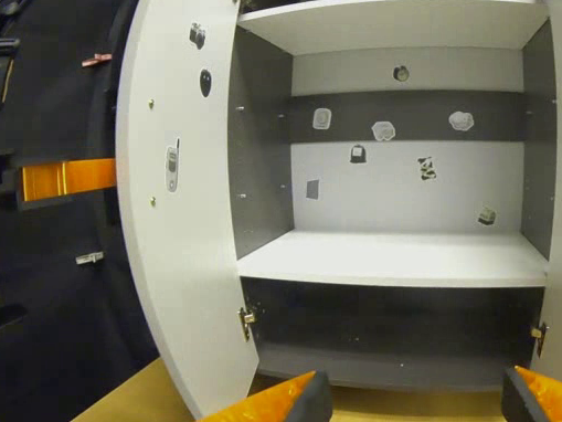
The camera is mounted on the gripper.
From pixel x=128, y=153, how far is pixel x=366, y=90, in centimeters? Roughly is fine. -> Approx. 52 cm.
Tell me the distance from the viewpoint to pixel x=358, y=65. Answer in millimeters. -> Approx. 669 mm.
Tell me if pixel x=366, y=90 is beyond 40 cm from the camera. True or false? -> True.
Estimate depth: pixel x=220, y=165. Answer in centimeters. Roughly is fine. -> Approx. 51 cm.
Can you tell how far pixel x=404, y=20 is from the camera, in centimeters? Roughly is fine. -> Approx. 47 cm.
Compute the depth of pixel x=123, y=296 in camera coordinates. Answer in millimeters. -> Approx. 963 mm.
